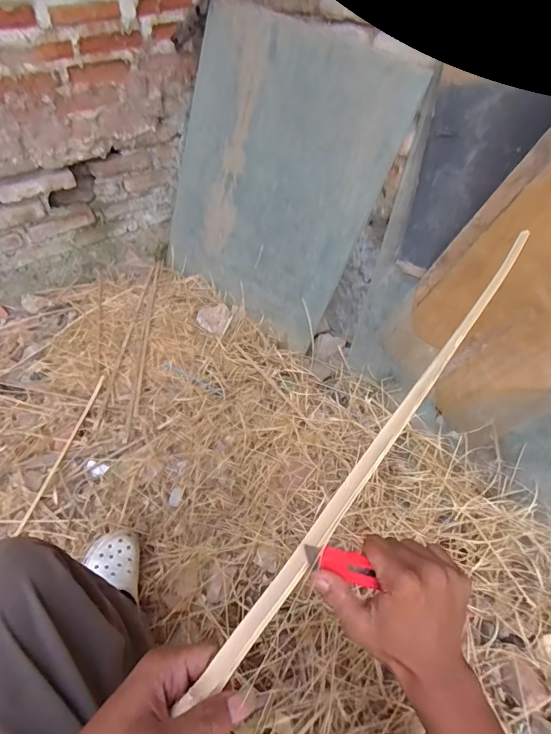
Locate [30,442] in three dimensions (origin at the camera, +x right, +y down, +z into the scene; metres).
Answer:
(-0.599, 0.185, 1.011)

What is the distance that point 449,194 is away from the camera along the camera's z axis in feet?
2.964

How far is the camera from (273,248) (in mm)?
1244

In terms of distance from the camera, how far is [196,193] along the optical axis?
4.536 ft

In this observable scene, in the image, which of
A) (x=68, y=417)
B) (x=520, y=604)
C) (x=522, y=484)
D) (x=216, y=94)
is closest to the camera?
(x=520, y=604)

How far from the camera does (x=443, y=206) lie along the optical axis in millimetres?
923

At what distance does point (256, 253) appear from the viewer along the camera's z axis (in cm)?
127.8

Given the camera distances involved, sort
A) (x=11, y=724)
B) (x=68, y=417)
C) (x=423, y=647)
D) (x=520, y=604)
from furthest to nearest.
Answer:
(x=68, y=417) → (x=520, y=604) → (x=11, y=724) → (x=423, y=647)

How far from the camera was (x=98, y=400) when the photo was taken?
1106 mm

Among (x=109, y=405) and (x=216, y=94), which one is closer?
(x=109, y=405)

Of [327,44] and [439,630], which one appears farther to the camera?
[327,44]

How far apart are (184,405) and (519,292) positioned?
2.639 feet

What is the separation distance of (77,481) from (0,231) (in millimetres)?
805

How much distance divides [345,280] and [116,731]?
1.155 metres

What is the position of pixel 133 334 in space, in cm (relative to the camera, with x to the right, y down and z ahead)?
(-42.7, -9.6, 126.3)

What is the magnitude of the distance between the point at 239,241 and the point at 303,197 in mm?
256

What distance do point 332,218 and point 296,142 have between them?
8.50 inches

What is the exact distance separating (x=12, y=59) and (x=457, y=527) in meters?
1.526

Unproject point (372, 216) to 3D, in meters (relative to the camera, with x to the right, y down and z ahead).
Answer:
(0.243, -0.377, 1.093)

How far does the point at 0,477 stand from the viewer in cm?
94.4

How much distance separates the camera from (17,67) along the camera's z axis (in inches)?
42.87

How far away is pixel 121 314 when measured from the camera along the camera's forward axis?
1315 mm

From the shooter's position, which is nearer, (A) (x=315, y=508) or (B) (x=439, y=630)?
(B) (x=439, y=630)
